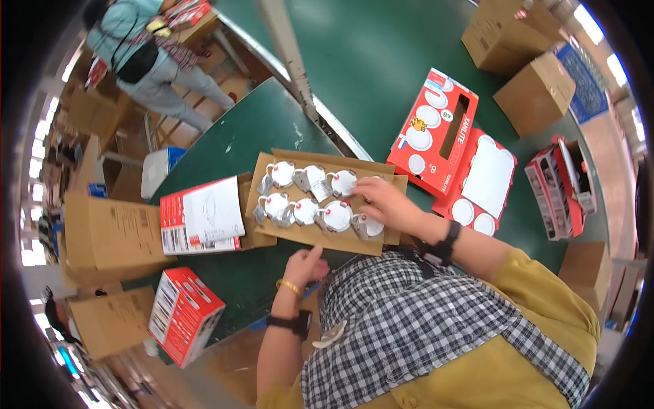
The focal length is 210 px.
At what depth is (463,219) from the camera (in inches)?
18.97

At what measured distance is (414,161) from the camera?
488 mm

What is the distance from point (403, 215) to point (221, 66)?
6.579 ft

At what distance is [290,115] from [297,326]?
1.742ft

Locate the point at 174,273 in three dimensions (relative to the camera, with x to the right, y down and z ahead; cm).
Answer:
(-46.1, 19.6, 45.0)

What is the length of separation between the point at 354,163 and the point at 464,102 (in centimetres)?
40.3

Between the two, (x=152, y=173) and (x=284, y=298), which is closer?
(x=284, y=298)

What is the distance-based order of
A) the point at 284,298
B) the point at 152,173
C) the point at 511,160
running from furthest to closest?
1. the point at 152,173
2. the point at 511,160
3. the point at 284,298

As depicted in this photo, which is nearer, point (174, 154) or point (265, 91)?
point (265, 91)

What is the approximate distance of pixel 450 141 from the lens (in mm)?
483

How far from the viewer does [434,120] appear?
0.489 m

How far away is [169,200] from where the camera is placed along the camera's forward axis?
49.5 centimetres

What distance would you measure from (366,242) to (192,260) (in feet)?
1.812

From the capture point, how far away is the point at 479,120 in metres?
0.612

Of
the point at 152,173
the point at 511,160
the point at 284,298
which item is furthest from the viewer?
the point at 152,173

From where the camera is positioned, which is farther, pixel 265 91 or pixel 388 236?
pixel 265 91

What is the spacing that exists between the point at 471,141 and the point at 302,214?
0.522m

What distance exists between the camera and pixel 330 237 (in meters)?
0.486

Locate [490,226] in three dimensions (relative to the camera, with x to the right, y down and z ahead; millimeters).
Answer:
(439, 59, 464)

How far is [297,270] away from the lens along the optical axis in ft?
1.326

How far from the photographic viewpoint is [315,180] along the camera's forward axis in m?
0.483

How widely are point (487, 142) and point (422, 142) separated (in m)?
0.239

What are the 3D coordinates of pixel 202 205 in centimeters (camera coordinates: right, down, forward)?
(-35.0, 0.1, 47.7)
